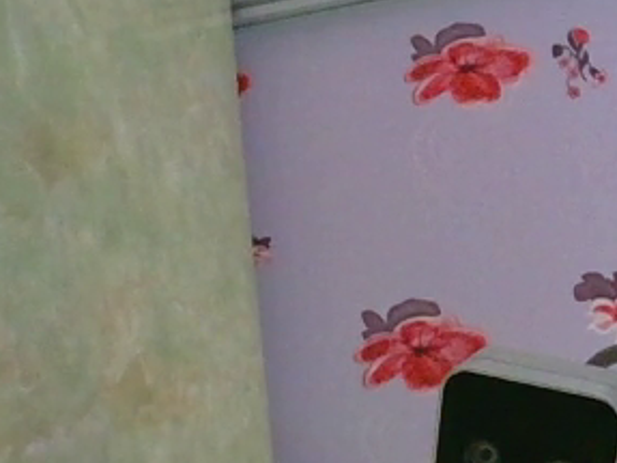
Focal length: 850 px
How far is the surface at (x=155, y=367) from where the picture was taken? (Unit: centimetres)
48.0 centimetres
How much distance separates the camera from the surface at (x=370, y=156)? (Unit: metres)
0.819 metres
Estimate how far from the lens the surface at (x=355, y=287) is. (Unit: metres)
0.788 metres
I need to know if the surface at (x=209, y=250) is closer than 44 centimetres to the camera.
no
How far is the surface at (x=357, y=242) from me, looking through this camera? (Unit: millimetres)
799 millimetres
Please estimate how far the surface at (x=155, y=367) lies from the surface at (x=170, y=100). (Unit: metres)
0.203 metres
